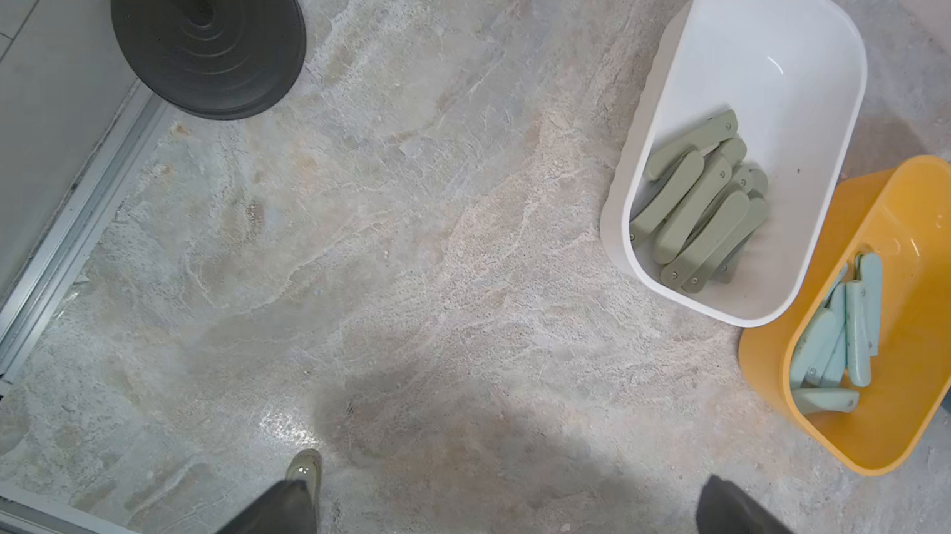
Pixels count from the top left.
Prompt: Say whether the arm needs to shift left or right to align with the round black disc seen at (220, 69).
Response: left

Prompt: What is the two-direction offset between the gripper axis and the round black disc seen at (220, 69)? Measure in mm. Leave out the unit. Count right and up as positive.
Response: [-189, 66]

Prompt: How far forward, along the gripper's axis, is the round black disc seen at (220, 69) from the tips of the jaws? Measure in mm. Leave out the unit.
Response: 236

